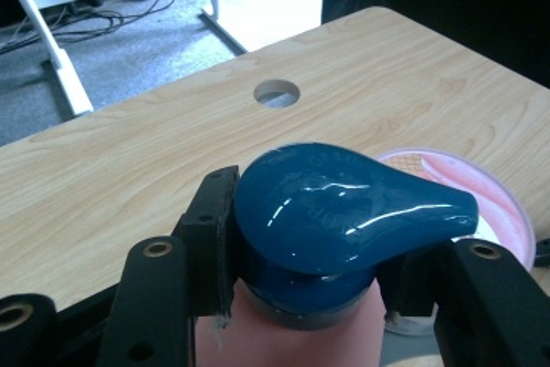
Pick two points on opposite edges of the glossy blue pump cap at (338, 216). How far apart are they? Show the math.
True size ≈ 4.6 cm
Edge pixels: (238, 183), (425, 245)
Size in the image = √((425 − 238)² + (245 − 183)²) = 197 px
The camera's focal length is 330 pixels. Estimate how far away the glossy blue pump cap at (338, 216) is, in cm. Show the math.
Depth = focal length × true size ÷ size in the image = 330 × 4.6 ÷ 197 = 7.7 cm
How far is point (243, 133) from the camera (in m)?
0.32
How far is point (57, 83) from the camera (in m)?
1.37
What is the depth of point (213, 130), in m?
0.32
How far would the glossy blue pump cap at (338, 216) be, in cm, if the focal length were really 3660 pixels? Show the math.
Depth = focal length × true size ÷ size in the image = 3660 × 4.6 ÷ 197 = 85.5 cm
